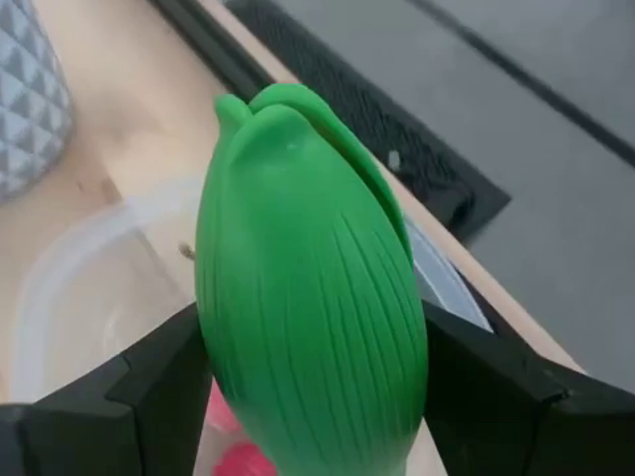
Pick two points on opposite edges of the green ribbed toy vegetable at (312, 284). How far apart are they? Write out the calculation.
Real size ~ 4.1 cm
Edge pixels: (198, 305), (413, 266)
Size in pixels = sqrt((413 - 198)**2 + (305 - 266)**2) = 219 px
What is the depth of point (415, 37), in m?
1.655
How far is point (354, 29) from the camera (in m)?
1.669
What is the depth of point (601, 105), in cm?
149.5
